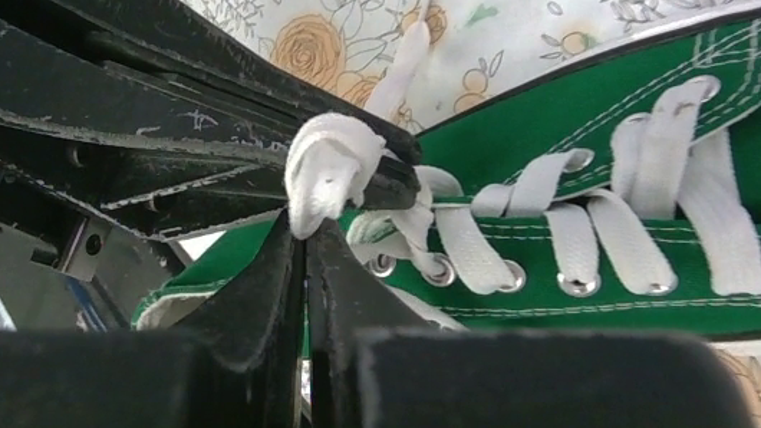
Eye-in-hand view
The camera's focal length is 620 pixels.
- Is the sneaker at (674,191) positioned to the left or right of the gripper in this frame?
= right
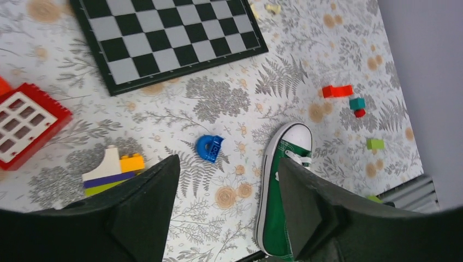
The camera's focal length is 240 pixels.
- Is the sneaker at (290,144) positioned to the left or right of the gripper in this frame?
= right
